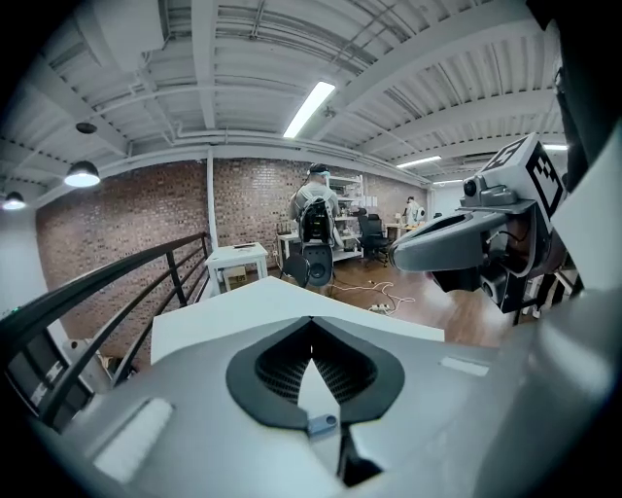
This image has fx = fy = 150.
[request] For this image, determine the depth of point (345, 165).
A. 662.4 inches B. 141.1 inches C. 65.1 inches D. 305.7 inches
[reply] B. 141.1 inches
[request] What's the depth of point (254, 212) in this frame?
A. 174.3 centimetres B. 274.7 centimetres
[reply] B. 274.7 centimetres
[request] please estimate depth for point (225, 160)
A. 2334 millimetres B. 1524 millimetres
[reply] A. 2334 millimetres
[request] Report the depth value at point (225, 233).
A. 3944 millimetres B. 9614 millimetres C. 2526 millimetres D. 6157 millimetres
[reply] C. 2526 millimetres
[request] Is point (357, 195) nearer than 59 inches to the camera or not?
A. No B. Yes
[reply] A. No
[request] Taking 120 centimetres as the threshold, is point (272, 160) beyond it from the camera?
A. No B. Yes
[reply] B. Yes
